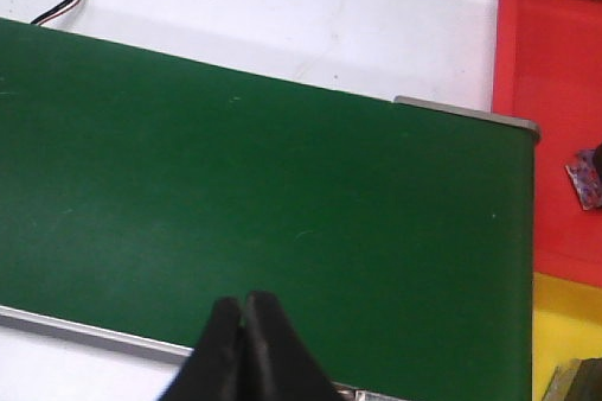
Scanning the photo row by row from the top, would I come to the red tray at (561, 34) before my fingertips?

Yes.

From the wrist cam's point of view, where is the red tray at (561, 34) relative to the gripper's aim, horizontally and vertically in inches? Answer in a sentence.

For the TCP to aim directly at the red tray at (561, 34), the required in-plane correction is 8.8 in right and 0.8 in up.

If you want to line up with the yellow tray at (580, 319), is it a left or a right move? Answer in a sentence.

The lateral correction needed for the yellow tray at (580, 319) is to the right.

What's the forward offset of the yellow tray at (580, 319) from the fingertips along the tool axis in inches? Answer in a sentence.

The approach depth from the fingertips to the yellow tray at (580, 319) is about 7.5 in.

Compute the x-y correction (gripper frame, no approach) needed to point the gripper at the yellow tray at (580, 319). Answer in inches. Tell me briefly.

Move 7.4 in right and 4.8 in down.

